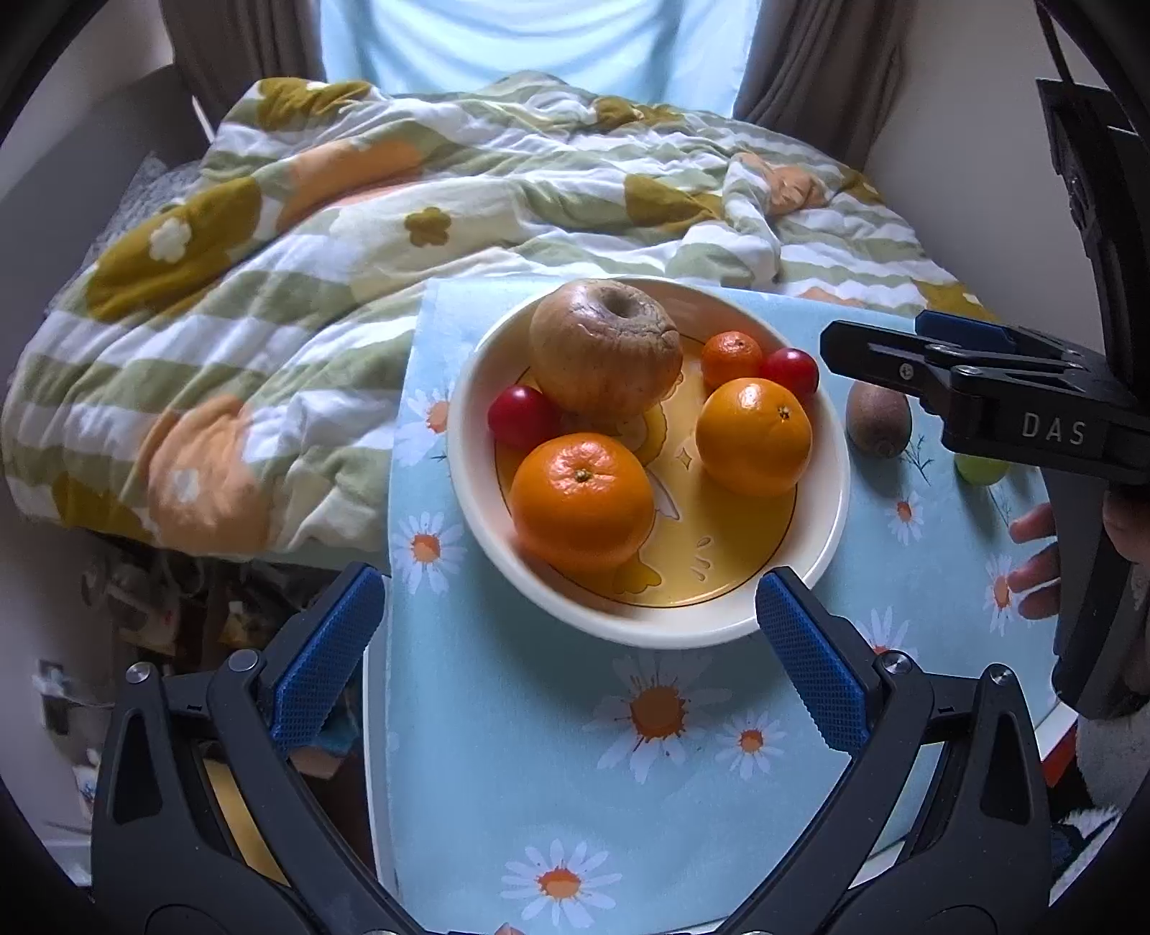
How far is the kiwi at (876, 411) from where the picture was taken?
Answer:
It's roughly 22.0 cm from the lens.
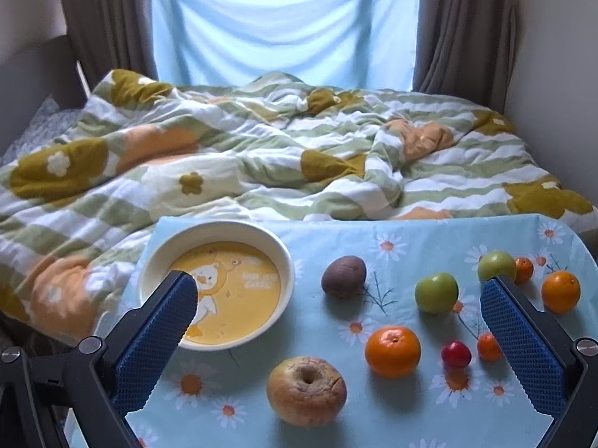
How far is the brown fruit at (344, 278) from where the picture was taken?
Answer:
It's roughly 37.6 cm from the lens.
